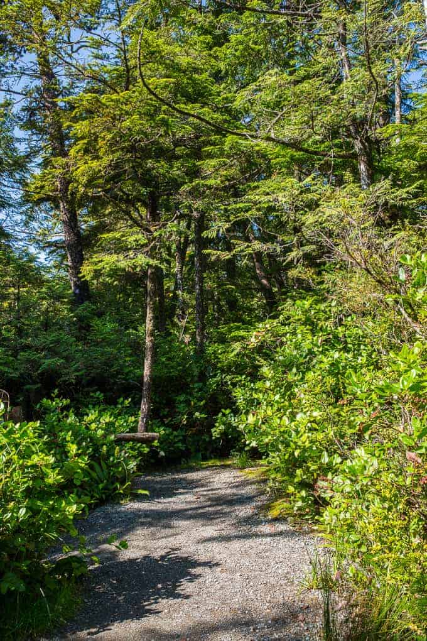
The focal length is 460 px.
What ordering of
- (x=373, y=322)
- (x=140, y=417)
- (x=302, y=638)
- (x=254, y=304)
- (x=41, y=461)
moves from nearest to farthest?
(x=302, y=638) < (x=41, y=461) < (x=373, y=322) < (x=140, y=417) < (x=254, y=304)

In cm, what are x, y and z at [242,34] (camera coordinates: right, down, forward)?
(55, -536, 855)

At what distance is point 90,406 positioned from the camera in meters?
6.71

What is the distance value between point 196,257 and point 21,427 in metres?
6.25

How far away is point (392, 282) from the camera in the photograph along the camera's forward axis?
134 inches

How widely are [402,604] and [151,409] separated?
18.0ft

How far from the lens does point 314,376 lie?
4355 mm

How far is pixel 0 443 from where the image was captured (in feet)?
9.73

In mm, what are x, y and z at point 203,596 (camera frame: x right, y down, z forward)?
(-64, 1805, 2990)

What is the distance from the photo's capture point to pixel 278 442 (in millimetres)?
4117

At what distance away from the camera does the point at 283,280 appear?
10.3 m

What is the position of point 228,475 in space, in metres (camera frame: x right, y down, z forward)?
(0.21, 2.08, 6.12)

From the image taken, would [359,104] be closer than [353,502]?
No

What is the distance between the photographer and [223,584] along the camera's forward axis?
3107 millimetres

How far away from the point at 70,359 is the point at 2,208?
19.8 ft

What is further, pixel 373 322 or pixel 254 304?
pixel 254 304

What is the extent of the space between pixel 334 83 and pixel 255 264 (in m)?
3.90

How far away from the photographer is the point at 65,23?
5.97 meters

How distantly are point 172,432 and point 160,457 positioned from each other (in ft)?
1.64

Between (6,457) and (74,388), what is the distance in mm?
5109

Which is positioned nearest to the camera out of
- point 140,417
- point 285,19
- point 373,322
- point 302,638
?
point 302,638

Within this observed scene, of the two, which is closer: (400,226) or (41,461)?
(41,461)

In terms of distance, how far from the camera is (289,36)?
26.6 ft
